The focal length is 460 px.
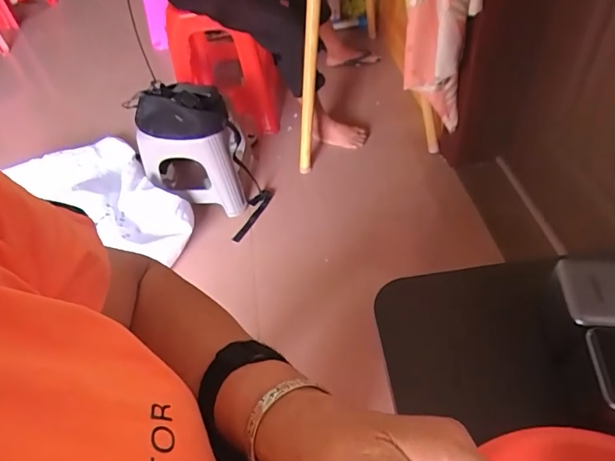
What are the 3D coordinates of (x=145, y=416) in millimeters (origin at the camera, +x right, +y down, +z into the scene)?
(-74, 85, 211)

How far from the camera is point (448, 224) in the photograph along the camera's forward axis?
1684mm

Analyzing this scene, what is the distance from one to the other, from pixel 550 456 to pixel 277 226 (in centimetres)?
145.2

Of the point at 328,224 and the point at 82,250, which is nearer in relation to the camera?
the point at 82,250

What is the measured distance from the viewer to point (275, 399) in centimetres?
24.2

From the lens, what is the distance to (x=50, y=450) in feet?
0.583

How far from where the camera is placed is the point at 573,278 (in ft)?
1.018

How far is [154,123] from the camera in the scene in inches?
49.69

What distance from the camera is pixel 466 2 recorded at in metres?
1.071

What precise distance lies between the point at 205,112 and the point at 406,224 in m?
0.843

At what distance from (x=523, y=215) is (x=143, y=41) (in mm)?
1878

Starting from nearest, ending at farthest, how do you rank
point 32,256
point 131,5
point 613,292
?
point 32,256 → point 613,292 → point 131,5

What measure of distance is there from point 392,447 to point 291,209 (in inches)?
59.57

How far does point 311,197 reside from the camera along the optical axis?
1.703 metres

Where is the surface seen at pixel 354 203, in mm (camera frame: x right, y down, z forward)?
(177, -100, 1724)

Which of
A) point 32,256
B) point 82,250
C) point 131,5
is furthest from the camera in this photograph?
point 131,5

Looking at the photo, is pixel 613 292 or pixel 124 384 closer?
pixel 124 384

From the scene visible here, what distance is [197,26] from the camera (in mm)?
1409

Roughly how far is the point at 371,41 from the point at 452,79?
0.787m

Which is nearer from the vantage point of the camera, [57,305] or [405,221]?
[57,305]

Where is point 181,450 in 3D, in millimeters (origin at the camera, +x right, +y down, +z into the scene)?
(-58, 102, 214)

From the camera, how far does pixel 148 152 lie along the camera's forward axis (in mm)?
1333

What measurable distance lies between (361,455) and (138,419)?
10.0 cm
